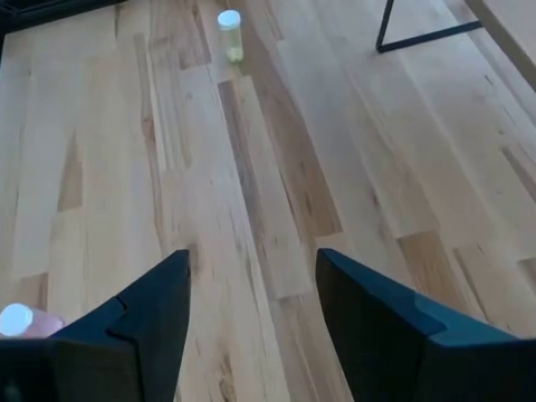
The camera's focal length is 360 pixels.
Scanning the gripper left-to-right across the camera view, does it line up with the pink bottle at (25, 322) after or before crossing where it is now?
before

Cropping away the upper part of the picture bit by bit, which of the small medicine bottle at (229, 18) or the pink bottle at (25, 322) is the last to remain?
the pink bottle

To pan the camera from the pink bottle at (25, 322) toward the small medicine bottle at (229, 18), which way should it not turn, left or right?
left

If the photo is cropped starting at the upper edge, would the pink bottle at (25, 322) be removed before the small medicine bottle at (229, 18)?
no

